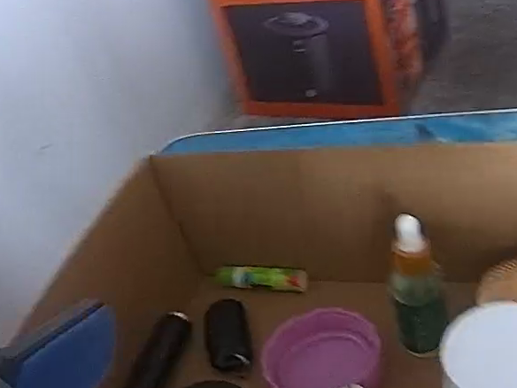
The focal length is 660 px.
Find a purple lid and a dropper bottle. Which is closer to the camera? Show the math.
Purple lid: at (326, 348), depth: about 41.6 cm
Dropper bottle: at (414, 284), depth: about 37.8 cm
Comparison: 37.8 < 41.6
Closer to the camera: dropper bottle
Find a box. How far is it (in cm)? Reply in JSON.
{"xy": [331, 20], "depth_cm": 141.9}
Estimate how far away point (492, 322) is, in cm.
27.9
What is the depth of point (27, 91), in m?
1.11
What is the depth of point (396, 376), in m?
0.40
